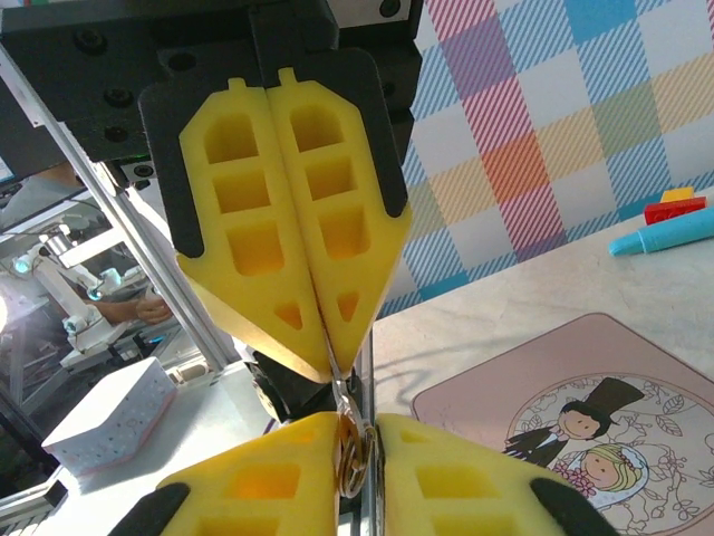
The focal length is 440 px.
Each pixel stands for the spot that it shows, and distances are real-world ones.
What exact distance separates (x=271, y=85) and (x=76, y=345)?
4.290 feet

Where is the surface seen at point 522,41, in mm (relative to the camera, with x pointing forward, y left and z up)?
(623, -245, 326)

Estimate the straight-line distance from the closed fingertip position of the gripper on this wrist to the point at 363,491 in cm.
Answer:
36.4

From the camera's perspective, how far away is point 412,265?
0.75 meters

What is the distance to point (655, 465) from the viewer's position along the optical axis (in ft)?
0.76

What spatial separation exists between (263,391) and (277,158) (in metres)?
0.36

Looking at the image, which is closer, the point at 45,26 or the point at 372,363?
the point at 45,26

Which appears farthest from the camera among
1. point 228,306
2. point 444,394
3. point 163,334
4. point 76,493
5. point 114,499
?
point 163,334

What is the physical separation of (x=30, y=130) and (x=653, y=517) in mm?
921

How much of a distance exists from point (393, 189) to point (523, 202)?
677mm

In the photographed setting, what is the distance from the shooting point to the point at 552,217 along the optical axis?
71.7 cm

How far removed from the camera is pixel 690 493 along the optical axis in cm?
21.4

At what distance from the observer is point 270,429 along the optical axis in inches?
22.28

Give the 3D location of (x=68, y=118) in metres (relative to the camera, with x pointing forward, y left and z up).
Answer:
(0.108, 0.070, 0.037)

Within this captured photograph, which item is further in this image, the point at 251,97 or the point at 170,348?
the point at 170,348

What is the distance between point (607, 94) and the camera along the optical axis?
0.65 metres

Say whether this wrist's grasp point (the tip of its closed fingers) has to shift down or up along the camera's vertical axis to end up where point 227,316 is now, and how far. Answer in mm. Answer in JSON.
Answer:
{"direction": "up", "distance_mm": 25}

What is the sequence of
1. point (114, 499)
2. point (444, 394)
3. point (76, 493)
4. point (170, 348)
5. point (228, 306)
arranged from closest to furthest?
point (228, 306) → point (444, 394) → point (114, 499) → point (76, 493) → point (170, 348)

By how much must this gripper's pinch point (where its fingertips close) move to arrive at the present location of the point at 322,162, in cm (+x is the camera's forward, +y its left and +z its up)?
(0.1, 0.8, 5.8)

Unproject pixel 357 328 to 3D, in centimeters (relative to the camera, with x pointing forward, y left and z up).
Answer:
(9.1, -0.1, -1.2)

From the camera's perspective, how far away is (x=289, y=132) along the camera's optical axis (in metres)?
0.09

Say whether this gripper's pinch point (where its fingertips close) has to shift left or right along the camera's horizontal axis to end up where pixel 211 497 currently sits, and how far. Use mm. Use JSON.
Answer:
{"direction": "left", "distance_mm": 21}

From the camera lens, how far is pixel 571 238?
2.396ft

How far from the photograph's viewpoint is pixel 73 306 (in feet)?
3.67

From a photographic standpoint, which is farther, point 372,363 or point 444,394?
point 372,363

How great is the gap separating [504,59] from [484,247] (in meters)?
0.29

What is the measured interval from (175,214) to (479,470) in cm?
7.3
